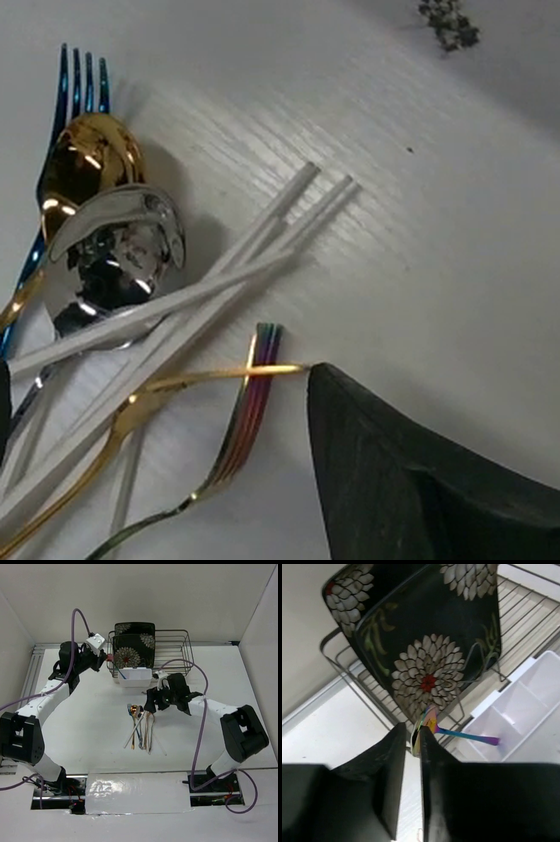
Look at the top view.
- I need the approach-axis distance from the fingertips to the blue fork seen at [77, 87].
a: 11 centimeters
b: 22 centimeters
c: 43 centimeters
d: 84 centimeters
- a
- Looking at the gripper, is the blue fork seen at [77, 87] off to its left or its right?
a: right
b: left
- b
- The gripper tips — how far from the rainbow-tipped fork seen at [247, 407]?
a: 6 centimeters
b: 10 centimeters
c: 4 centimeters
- a
